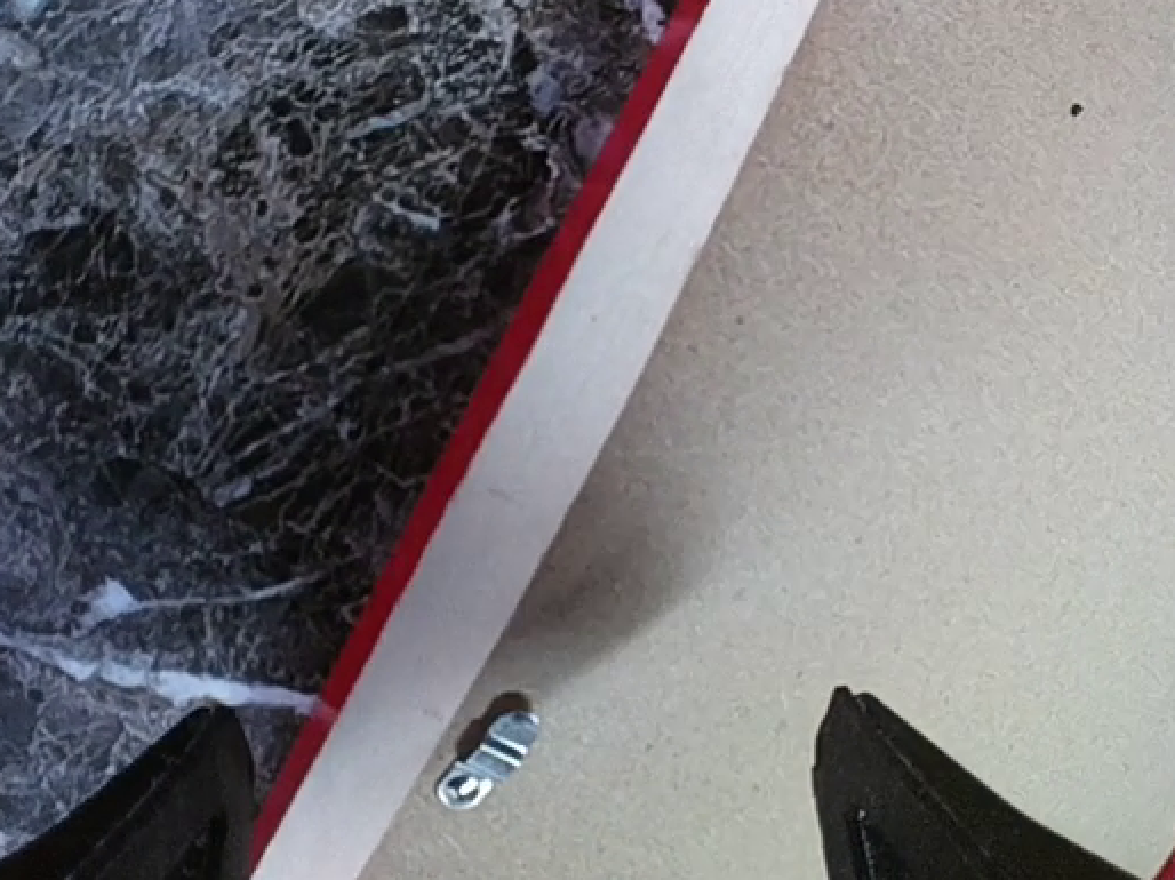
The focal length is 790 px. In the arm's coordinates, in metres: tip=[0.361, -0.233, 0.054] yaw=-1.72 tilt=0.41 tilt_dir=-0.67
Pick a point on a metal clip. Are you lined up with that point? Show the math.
Metal clip: pixel (469, 780)
Spot straight below the gripper: (494, 652)
Gap right in the image ≈ -0.005 m
Gap up in the image ≈ -0.025 m
Image right, in the arm's axes = (cos(yaw), sin(yaw)) = (cos(-1.72), sin(-1.72)) = (-0.149, -0.989)
Image up, in the arm's axes = (-sin(yaw), cos(yaw)) = (0.989, -0.149)
Move = gap right × image right + gap up × image up = -0.005 × (-0.149, -0.989) + (-0.025) × (0.989, -0.149) = (-0.024, 0.009) m
Target = tip + move = (0.361, -0.233) + (-0.024, 0.009) = (0.337, -0.224) m
Length of the move = √((-0.024)² + 0.009²) = 0.026 m
Lined up (within 0.02 m)? 0.026 ≥ 0.02, so no
